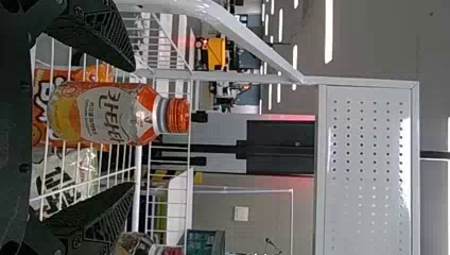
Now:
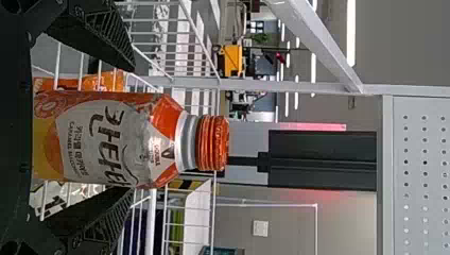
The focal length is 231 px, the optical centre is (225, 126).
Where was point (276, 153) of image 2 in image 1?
[253, 141]
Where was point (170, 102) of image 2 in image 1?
[149, 88]
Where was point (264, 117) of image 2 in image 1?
[248, 110]
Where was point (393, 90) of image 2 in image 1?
[327, 81]
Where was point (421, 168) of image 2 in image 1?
[345, 140]
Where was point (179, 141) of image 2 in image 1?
[155, 113]
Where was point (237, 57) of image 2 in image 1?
[220, 51]
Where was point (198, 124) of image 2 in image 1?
[167, 103]
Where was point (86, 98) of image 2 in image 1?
[95, 85]
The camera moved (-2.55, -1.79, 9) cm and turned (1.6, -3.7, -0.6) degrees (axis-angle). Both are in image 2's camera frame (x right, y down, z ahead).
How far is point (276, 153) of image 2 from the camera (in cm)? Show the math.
Match in image 1: (253, 141)
Lens distortion: small
Corrected for the turn = (253, 141) rotated by (-1.6, 3.7, 0.6) degrees = (268, 148)
Shift in x = 268 - 276 = -8 px, too small to triangulate
Depth ~ 131.8 cm
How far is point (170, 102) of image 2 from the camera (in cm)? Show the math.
Match in image 1: (149, 88)
Lens distortion: small
Corrected for the turn = (149, 88) rotated by (-1.6, 3.7, 0.6) degrees = (166, 95)
Shift in y = 95 - 102 = -7 px, too small to triangulate
Depth ~ 15.6 cm
